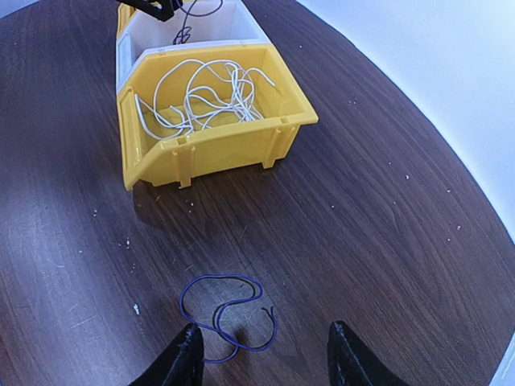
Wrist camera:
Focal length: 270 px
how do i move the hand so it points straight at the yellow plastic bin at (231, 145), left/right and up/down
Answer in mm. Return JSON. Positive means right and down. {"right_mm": -28, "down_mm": -31}
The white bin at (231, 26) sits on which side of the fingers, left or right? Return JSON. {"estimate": "left"}
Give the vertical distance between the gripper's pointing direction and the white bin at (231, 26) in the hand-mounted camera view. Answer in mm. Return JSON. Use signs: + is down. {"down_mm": -170}
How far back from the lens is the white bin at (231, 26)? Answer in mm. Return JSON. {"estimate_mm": 352}
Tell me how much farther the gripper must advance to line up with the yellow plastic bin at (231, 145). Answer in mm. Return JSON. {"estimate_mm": 164}
